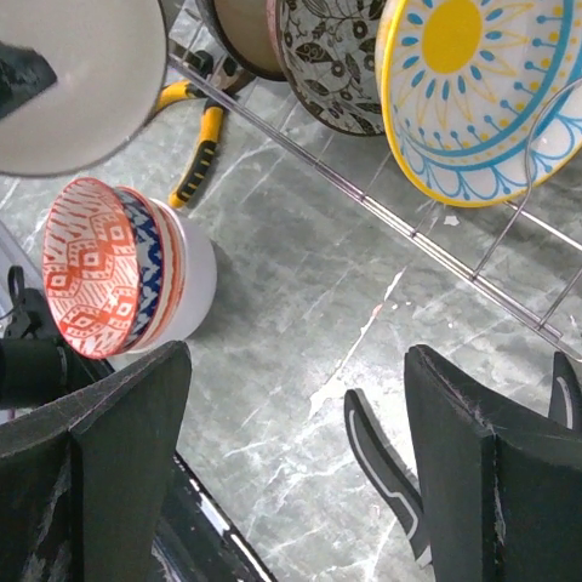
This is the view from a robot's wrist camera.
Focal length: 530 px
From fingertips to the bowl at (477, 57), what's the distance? 154 mm
